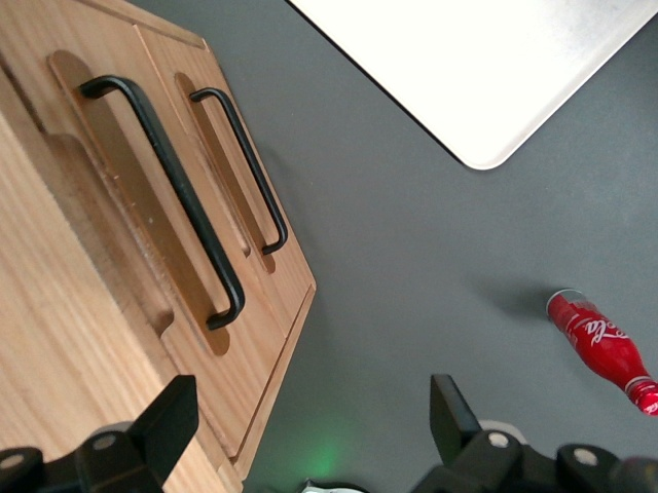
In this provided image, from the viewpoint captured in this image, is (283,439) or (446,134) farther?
(283,439)

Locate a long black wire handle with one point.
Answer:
(186, 197)

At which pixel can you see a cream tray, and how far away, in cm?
(482, 62), 44.5 cm

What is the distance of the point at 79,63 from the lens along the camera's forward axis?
233 mm

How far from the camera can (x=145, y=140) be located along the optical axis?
0.269 m

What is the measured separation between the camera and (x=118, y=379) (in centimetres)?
21.6

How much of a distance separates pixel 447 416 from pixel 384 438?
0.587m

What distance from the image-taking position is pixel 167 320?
0.235 metres

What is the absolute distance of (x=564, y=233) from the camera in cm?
49.7

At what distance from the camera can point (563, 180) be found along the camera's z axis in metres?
0.477

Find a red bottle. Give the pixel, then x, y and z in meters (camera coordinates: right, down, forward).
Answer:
(601, 350), at (0.280, 0.109, 0.410)

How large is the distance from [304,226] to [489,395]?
1.221ft

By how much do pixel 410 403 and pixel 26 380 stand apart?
1.666 feet

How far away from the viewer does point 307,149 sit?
501 millimetres

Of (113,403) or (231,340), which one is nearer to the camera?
(113,403)

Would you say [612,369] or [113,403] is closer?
[113,403]

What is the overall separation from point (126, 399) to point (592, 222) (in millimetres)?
527

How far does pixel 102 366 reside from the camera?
0.704ft

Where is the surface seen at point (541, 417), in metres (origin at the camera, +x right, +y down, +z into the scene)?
(0.310, 0.256, 0.587)

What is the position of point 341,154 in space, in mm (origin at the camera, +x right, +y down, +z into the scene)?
(10, -116, 498)
